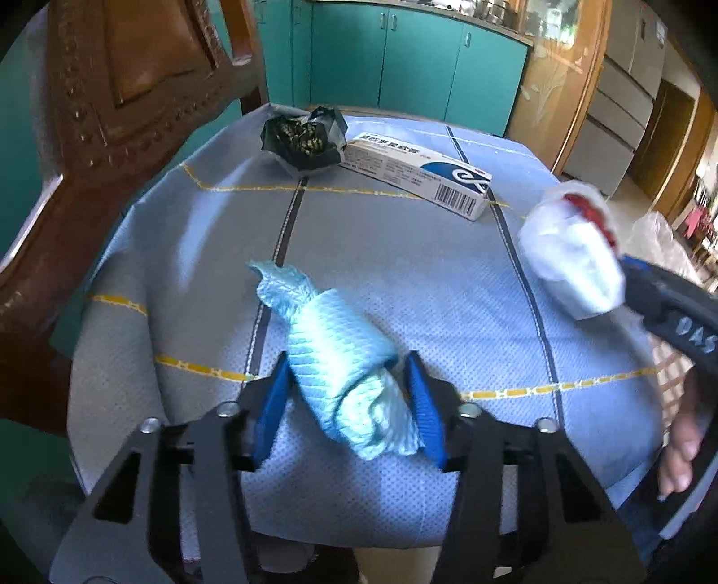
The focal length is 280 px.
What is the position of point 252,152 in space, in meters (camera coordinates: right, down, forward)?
(-0.099, -0.142, 0.250)

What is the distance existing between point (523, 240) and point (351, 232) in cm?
10.9

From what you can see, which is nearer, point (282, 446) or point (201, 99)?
point (282, 446)

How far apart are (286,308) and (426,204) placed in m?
0.144

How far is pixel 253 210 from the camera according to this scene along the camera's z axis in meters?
0.195

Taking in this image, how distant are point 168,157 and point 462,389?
213 mm

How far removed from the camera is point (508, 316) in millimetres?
144

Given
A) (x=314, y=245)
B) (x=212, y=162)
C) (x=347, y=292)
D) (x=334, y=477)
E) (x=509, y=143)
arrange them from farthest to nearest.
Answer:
1. (x=509, y=143)
2. (x=212, y=162)
3. (x=314, y=245)
4. (x=347, y=292)
5. (x=334, y=477)

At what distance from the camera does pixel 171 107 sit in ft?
0.411

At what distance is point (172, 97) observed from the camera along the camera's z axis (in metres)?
0.124

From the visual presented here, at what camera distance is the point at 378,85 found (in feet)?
4.247

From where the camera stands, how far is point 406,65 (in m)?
1.165

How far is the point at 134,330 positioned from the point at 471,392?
0.546 feet

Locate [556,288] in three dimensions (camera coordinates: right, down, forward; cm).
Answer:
(9.2, 0.0, 9.6)

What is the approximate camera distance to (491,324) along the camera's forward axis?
14.1 cm

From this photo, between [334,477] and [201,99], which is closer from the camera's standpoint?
[334,477]

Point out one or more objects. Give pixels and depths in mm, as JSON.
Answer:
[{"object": "blue rag", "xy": [346, 364], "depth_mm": 95}, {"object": "carton", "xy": [415, 175], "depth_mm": 204}]

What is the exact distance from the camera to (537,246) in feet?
0.340
